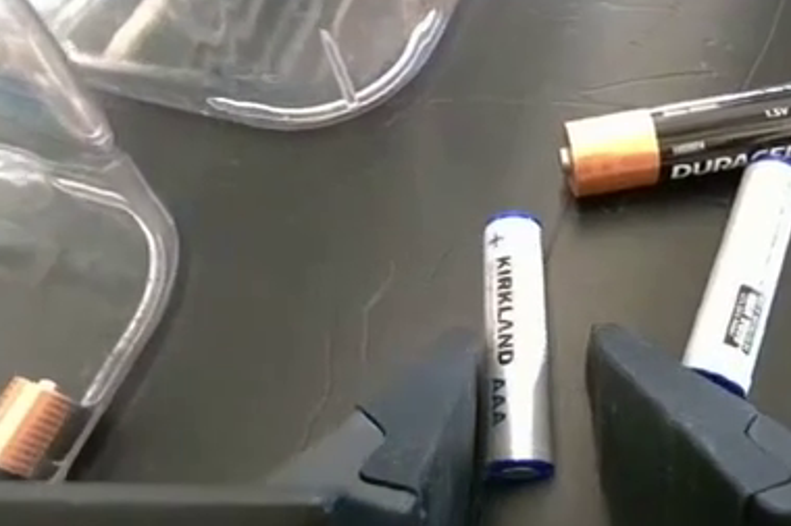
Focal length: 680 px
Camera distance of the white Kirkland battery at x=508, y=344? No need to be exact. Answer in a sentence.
Seen from the camera, the white Kirkland battery at x=508, y=344 lies at a depth of 95 mm.

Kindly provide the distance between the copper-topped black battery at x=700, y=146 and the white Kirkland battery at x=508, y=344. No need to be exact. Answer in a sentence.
Measured in 3D, the distance from the copper-topped black battery at x=700, y=146 to the white Kirkland battery at x=508, y=344 is 42 mm.

